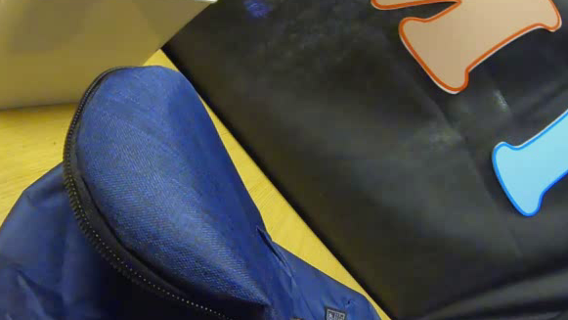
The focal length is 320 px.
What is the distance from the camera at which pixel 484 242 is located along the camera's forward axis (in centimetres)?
44.3

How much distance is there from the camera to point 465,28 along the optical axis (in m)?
0.366

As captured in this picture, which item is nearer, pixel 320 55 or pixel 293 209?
pixel 320 55

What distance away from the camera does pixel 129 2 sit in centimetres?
19.7

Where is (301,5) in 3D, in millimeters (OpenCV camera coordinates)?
(25, -270, 424)

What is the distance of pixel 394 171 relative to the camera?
1.505 ft

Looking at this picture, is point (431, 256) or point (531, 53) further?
point (431, 256)

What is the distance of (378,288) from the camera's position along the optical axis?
0.514 metres

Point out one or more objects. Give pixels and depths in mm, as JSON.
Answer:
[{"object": "bookshelf", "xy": [54, 26], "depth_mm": 157}]

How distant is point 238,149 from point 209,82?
13.7cm

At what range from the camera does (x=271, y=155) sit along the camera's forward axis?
0.502 m

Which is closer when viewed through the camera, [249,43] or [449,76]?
[449,76]

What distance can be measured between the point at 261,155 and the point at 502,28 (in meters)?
0.455

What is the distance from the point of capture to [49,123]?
0.218 m

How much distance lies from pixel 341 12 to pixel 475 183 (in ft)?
1.191

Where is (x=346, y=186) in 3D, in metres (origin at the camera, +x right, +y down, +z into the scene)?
(0.099, 0.046, 0.483)

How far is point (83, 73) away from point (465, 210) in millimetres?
556

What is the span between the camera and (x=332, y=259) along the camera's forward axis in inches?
19.92
